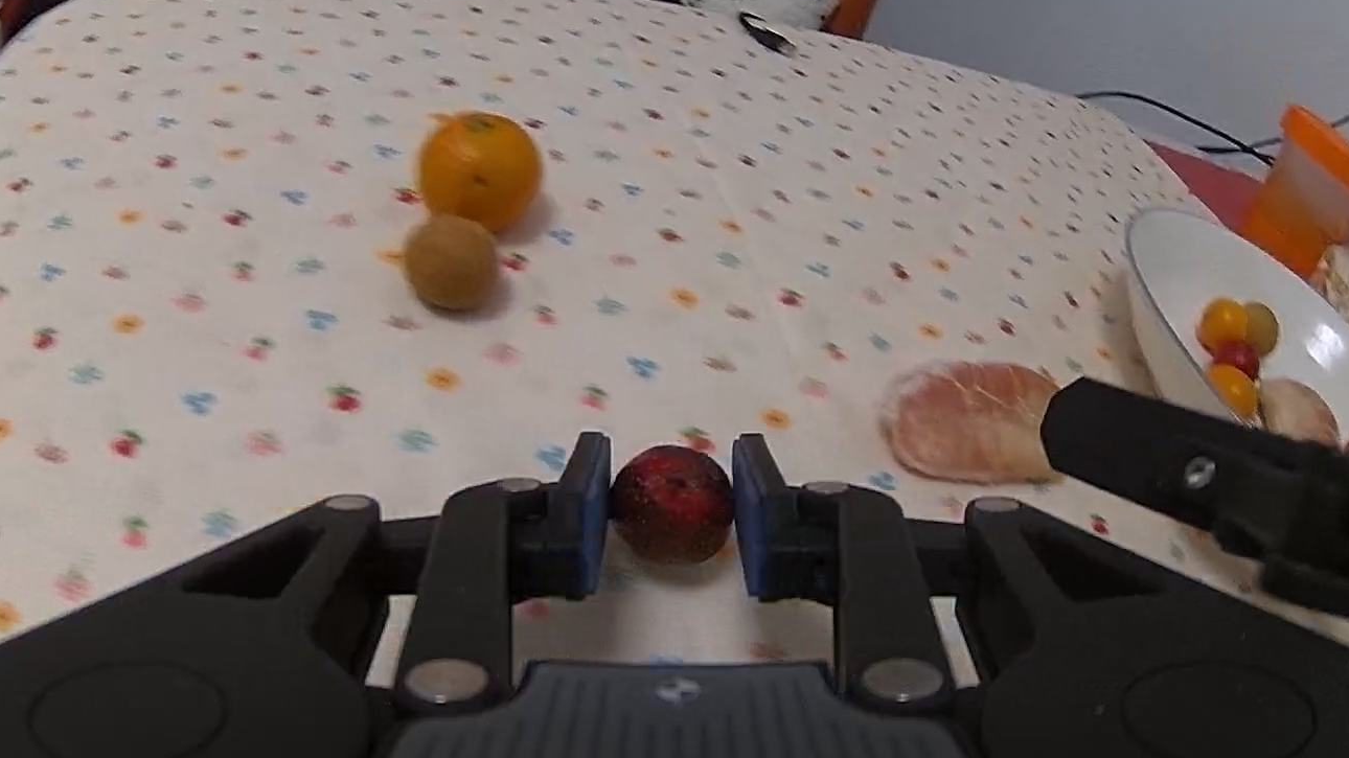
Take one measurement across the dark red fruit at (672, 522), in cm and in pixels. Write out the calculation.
Actual size ≈ 2.3 cm
Edge pixels: (672, 444), (672, 566)
Apparent size = 566 - 444 = 122 px
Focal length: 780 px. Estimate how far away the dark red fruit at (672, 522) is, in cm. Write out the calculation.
Depth = focal length × actual size / apparent size = 780 × 2.3 / 122 = 14.7 cm
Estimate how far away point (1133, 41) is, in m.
1.001
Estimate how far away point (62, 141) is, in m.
0.203
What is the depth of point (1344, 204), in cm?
35.3
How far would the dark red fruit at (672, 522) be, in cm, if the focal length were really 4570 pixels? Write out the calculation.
Depth = focal length × actual size / apparent size = 4570 × 2.3 / 122 = 86.2 cm
